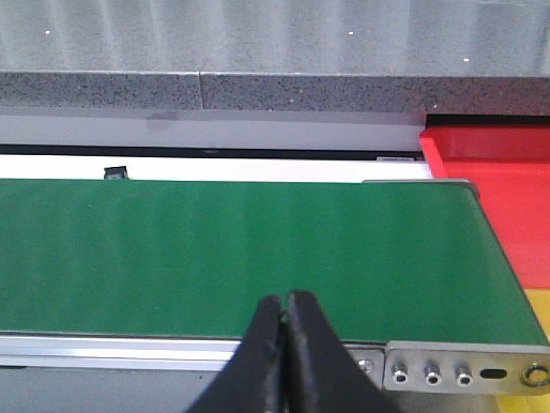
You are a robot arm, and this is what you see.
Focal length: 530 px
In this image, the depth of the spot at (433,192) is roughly 35.7cm.
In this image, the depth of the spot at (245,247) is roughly 31.0cm.
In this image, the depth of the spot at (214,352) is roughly 25.2cm.
